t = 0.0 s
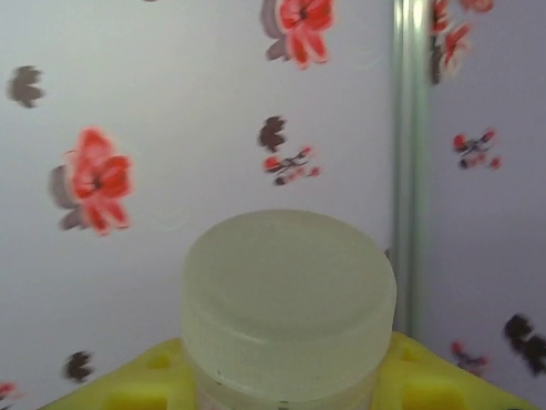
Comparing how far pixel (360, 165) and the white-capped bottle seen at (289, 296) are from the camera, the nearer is the white-capped bottle seen at (289, 296).
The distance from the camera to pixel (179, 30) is 0.46 m.
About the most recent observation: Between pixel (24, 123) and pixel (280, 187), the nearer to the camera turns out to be pixel (24, 123).
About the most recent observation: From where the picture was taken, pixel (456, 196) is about 0.48 m away.
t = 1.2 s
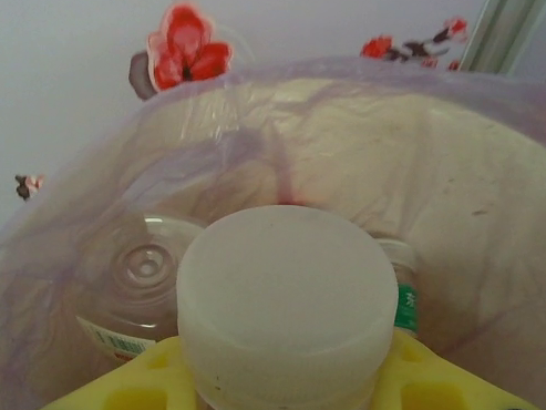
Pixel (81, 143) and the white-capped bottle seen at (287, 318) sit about 0.39 m from each other.
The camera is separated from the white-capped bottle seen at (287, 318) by 0.07 m.
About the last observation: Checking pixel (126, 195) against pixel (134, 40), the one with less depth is pixel (126, 195).
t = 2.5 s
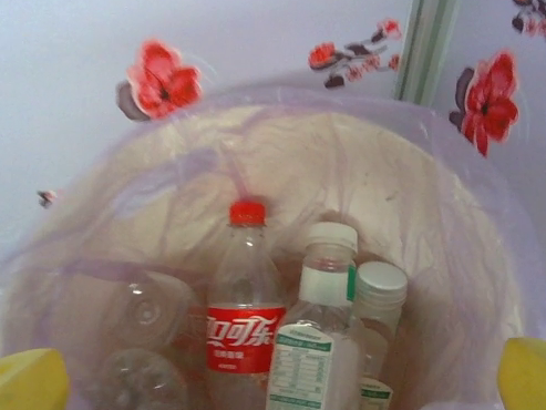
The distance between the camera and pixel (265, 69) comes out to 0.46 m.
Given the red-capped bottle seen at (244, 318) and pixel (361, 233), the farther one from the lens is pixel (361, 233).
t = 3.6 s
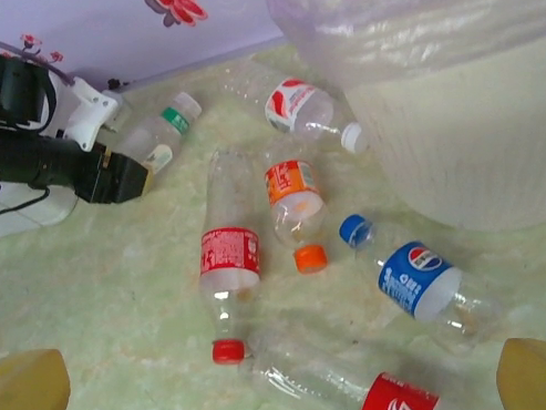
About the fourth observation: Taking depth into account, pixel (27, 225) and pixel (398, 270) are 0.55 m apart.
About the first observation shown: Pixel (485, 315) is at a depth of 0.46 m.
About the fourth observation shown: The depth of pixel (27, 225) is 0.64 m.
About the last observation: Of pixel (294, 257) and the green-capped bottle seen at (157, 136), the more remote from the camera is the green-capped bottle seen at (157, 136).
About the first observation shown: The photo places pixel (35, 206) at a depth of 0.47 m.
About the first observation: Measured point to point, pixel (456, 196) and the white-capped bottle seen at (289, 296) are 0.46 m apart.
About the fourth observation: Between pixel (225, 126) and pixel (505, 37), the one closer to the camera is pixel (505, 37).
